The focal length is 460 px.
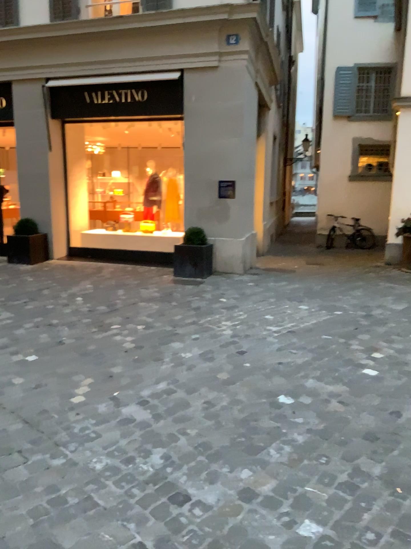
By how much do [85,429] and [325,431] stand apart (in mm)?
1336

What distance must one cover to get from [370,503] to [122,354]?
2.25 meters

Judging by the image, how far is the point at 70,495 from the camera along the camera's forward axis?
2.01 metres

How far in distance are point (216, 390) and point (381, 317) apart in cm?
257

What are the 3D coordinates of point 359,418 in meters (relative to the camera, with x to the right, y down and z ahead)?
(0.91, 0.87, 2.68)

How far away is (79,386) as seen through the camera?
3.11m

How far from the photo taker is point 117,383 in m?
3.14

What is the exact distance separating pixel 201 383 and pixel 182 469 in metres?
0.98

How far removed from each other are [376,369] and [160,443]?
71.5 inches

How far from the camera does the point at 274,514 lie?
1899mm

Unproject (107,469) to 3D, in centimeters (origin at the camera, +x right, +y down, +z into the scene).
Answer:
(-47, 96, 219)

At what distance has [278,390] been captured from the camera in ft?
10.0

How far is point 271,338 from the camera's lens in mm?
4094

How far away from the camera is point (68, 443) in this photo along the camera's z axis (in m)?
2.42

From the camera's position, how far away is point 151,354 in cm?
371

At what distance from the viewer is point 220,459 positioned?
2275 millimetres

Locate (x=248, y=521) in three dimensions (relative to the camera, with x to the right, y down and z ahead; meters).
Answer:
(0.18, 1.03, 1.87)
